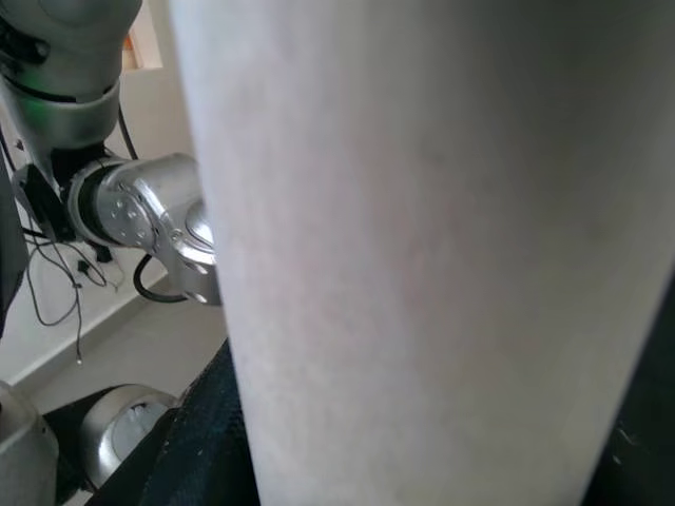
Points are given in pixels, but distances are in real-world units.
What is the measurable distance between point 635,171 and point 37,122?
1.162 ft

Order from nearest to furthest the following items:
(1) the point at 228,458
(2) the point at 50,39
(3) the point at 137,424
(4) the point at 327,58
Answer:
(4) the point at 327,58 → (1) the point at 228,458 → (2) the point at 50,39 → (3) the point at 137,424

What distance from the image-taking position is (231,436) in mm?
64

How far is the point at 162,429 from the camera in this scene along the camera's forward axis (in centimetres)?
6.6

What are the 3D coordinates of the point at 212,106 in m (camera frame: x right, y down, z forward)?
(-0.014, -0.016, 0.048)

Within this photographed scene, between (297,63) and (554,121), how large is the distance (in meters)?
0.026

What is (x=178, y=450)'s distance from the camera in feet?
0.202

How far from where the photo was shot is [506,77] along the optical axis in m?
0.040

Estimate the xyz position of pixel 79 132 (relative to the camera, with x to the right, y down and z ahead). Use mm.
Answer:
(-188, -86, 310)

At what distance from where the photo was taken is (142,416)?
37.5 centimetres

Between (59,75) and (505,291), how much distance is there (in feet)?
1.031

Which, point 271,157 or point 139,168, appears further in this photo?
point 139,168

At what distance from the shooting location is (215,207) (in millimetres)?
54

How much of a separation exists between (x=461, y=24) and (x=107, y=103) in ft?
1.099

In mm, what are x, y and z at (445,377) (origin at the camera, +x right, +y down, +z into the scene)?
(13, 16, 52)

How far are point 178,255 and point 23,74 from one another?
145mm

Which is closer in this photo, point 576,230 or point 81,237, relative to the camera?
point 576,230

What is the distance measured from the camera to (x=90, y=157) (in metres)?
0.325

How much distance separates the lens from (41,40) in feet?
0.795

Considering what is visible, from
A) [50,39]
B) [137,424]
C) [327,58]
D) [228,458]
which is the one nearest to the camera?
[327,58]

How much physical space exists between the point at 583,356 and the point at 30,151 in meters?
0.386

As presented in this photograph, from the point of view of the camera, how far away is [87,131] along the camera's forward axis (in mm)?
314

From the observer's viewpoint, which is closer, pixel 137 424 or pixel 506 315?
pixel 506 315
